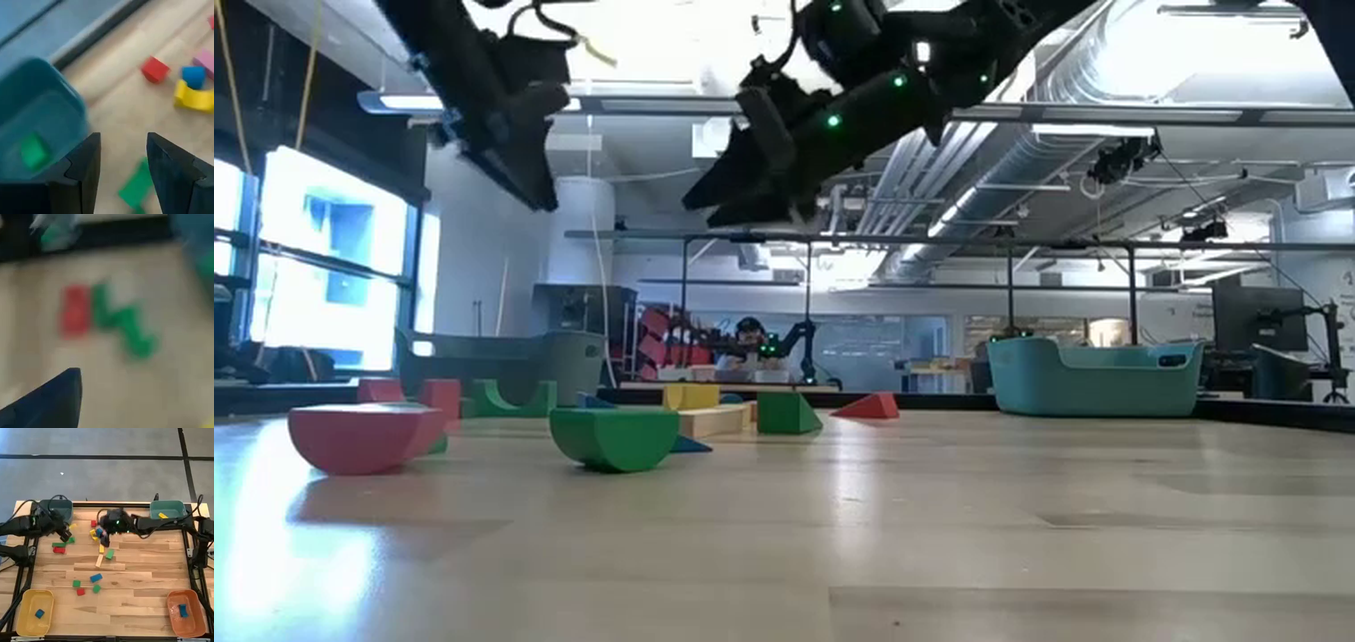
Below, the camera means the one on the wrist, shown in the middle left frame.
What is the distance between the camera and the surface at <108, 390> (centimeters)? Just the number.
29.1

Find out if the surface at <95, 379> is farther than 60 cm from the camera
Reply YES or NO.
NO.

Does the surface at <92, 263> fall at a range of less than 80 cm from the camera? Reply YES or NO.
YES.

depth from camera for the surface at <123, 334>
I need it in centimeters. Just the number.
32.5

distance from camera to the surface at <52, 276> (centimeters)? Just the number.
42.6

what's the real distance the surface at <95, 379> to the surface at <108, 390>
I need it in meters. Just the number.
0.020

